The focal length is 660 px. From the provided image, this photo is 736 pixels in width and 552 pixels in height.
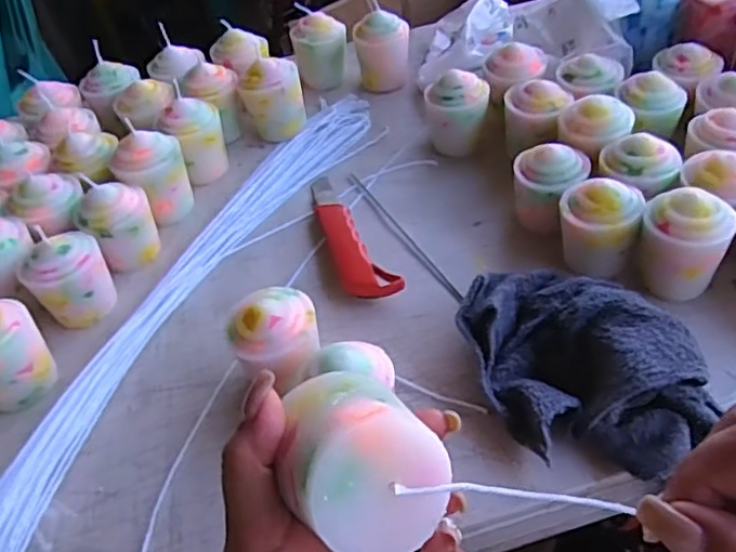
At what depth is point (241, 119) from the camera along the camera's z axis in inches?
26.22

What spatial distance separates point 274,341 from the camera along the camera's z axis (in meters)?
0.41

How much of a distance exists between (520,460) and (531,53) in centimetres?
38.1

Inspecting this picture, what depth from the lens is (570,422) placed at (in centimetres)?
39.3

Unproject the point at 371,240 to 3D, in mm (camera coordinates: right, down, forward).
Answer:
(3, -29, 540)

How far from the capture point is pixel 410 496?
21.4 cm

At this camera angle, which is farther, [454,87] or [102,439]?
[454,87]

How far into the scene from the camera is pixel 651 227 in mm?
437

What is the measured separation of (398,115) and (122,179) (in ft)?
0.88

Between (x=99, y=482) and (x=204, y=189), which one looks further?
(x=204, y=189)

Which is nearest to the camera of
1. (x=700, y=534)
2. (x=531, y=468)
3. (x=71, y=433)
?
(x=700, y=534)

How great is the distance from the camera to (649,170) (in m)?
0.47

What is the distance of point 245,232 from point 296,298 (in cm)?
16.7

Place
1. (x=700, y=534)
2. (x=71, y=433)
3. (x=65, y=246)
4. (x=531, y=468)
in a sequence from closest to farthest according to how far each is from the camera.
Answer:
(x=700, y=534) < (x=531, y=468) < (x=71, y=433) < (x=65, y=246)

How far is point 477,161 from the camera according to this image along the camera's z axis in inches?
24.69

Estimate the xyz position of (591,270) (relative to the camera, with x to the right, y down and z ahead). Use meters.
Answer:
(0.164, -0.004, 0.477)

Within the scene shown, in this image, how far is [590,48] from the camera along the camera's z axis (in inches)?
23.85

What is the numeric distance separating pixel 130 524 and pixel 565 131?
0.42m

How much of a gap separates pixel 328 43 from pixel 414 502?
566mm

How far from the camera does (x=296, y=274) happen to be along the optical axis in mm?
525

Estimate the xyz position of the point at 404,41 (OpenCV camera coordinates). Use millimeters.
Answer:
(37, -241, 675)

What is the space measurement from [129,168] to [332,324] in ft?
0.72
